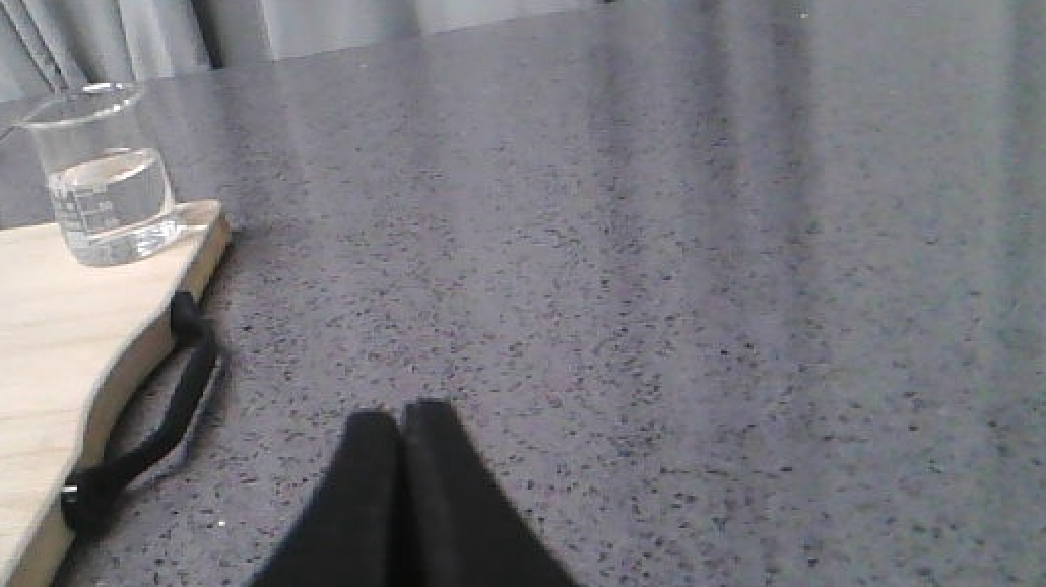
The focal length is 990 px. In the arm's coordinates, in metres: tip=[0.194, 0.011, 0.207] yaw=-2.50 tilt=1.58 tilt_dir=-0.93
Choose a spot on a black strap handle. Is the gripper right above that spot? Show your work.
Black strap handle: pixel (185, 399)
Spot straight below the gripper: below the image
Offset right in the image: about -0.080 m
Offset up in the image: about 0.156 m
Image right, in the arm's axes = (cos(yaw), sin(yaw)) = (cos(-2.50), sin(-2.50)) = (-0.801, -0.598)
Image up, in the arm's axes = (-sin(yaw), cos(yaw)) = (0.598, -0.801)
Move = offset right * image right + offset up * image up = -0.080 * (-0.801, -0.598) + 0.156 * (0.598, -0.801) = (0.157, -0.077) m
Goal = tip + move = (0.194, 0.011) + (0.157, -0.077) = (0.351, -0.066) m
Distance to move = sqrt(0.157^2 + (-0.077)^2) = 0.175 m
Lined up (within 0.02 m)? 0.175 >= 0.02, so no
